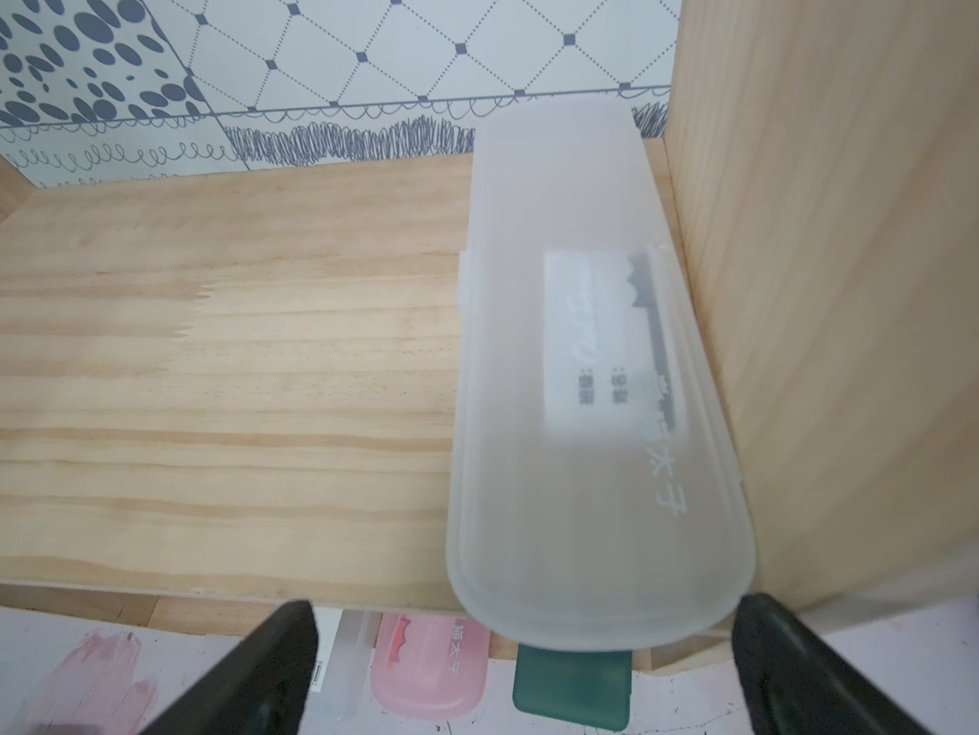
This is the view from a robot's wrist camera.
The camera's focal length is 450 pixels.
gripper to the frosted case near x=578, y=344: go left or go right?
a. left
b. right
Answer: b. right
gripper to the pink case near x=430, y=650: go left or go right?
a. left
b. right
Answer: a. left
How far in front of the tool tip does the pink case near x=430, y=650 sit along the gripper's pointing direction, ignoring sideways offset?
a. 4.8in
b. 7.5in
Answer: a. 4.8in
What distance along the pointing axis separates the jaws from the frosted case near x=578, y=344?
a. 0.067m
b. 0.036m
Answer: a. 0.067m
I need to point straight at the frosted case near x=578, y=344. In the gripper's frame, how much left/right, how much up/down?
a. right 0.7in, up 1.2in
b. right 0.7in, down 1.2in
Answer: a. right 0.7in, up 1.2in
